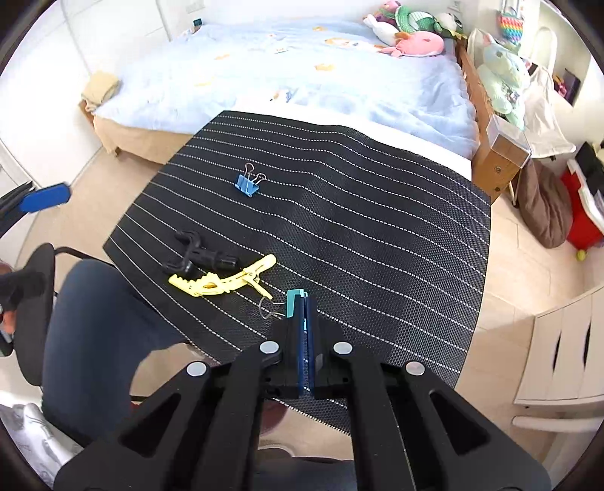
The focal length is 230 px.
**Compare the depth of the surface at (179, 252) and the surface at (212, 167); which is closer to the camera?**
The surface at (179, 252)

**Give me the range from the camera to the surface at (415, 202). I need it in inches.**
8.6 inches

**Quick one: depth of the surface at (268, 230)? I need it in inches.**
8.6 inches

